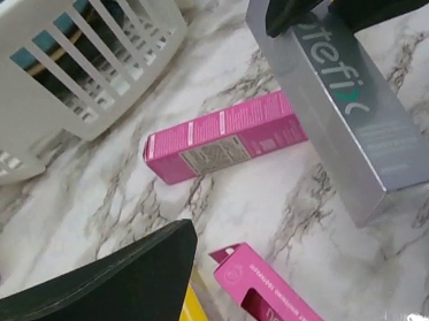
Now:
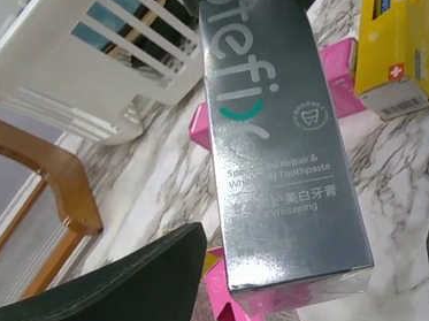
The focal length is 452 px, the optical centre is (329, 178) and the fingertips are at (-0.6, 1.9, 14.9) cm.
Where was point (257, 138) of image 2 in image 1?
[362, 111]
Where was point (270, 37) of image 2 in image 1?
[348, 52]
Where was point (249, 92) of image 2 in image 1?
[347, 84]
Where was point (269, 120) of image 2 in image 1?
[366, 100]
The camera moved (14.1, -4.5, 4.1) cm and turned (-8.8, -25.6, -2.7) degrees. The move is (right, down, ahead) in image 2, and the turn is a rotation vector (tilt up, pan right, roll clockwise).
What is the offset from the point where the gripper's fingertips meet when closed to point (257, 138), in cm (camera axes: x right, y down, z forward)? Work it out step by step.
In image 1: (362, 111)
Lens distortion: small
Corrected for the turn = (362, 111) rotated by (8.8, 25.6, 2.7) degrees = (600, 28)
Disparity in x = 600 − 257 = 343 px
Pixels from centre = 600 − 329 = 271 px
Depth = (focal length × move right − pixels from centre × move ahead) / disparity = (452 × 14.1 − 271 × 4.1) / 343 = (6373.2 − 1111.1) / 343 = 5262.1 / 343 = 15.3 cm
Right of the camera = (x − centre x) × depth / focal length = (257 − 329) × 15.3 / 452 = -2.4 cm
Down from the camera = (y − centre y) × depth / focal length = (138 − 178) × 15.3 / 452 = -1.4 cm
From the fingertips = (right, down, depth) − fingertips = (-2.4, -1.4, 15.3) − (-0.6, 1.9, 14.9) = (-1.8, -3.3, 0.4) cm
Between the fingers? no
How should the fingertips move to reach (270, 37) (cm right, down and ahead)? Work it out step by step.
In image 1: (348, 52)
Lens distortion: small
Corrected for the turn = (348, 52) rotated by (8.8, 25.6, 2.7) degrees = (588, -45)
Disparity in x = 588 − 270 = 318 px
Pixels from centre = 588 − 329 = 259 px
Depth = (focal length × move right − pixels from centre × move ahead) / disparity = (452 × 14.1 − 259 × 4.1) / 318 = (6373.2 − 1061.9) / 318 = 5311.3 / 318 = 16.7 cm
Right of the camera = (x − centre x) × depth / focal length = (270 − 329) × 16.7 / 452 = -2.2 cm
Down from the camera = (y − centre y) × depth / focal length = (37 − 178) × 16.7 / 452 = -5.2 cm
From the fingertips = (right, down, depth) − fingertips = (-2.2, -5.2, 16.7) − (-0.6, 1.9, 14.9) = (-1.6, -7.1, 1.8) cm
Between the fingers? no
